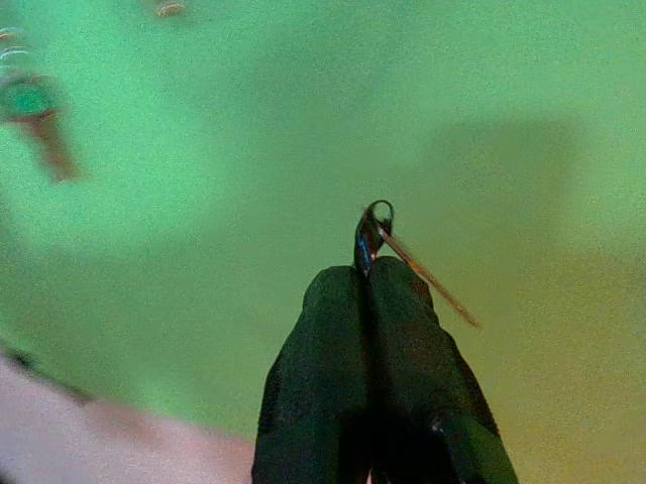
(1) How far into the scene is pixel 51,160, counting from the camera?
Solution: ~22.1 centimetres
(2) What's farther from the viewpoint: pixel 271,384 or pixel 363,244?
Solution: pixel 363,244
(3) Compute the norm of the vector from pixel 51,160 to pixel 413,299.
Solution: ~22.6 centimetres
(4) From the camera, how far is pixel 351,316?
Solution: ~7.3 centimetres
